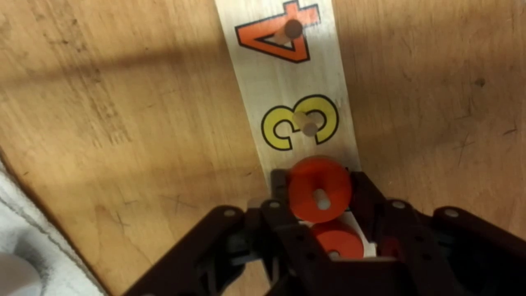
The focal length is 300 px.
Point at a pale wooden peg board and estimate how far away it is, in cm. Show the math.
Location: (276, 81)
Endpoints: (241, 92), (343, 74)
Size in pixels = sqrt((343 - 241)^2 + (92 - 74)^2) = 104 px
Real size ≈ 5.7 cm
Distance from the camera = focal length * real size / size in pixels = 300 * 5.7 / 104 = 16.4 cm
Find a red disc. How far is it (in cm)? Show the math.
Location: (317, 173)
Endpoints: (317, 156), (322, 222)
Size in pixels = sqrt((322 - 317)^2 + (222 - 156)^2) = 66 px
Real size ≈ 3.6 cm
Distance from the camera = focal length * real size / size in pixels = 300 * 3.6 / 66 = 16.4 cm
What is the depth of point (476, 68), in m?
0.166
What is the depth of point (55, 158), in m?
0.174
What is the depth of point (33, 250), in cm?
18.0
